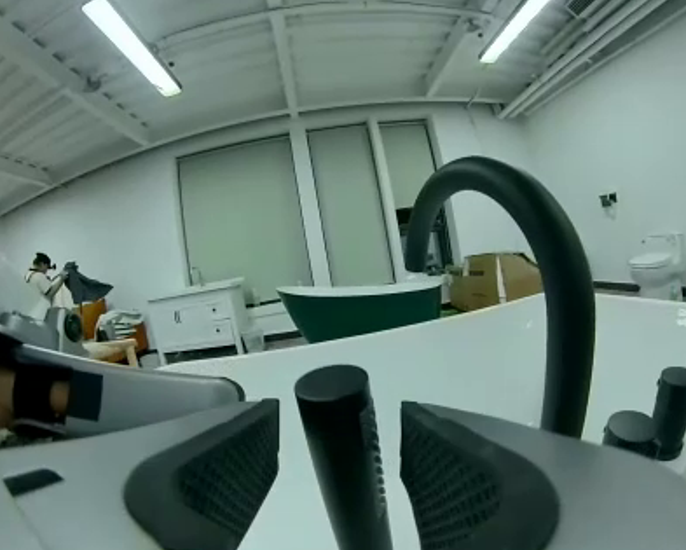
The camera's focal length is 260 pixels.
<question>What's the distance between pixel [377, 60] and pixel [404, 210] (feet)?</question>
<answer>It comes to 6.0 ft.</answer>
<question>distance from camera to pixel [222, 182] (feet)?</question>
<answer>It's 10.2 ft away.</answer>
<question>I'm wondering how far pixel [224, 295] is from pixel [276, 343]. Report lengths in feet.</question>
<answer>roughly 2.9 ft</answer>
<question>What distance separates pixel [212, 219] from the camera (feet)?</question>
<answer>10.2 ft, roughly.</answer>
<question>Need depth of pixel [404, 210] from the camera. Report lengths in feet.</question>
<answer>Around 10.9 ft.</answer>
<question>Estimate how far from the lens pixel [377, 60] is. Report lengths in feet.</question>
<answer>Close to 7.8 ft.</answer>
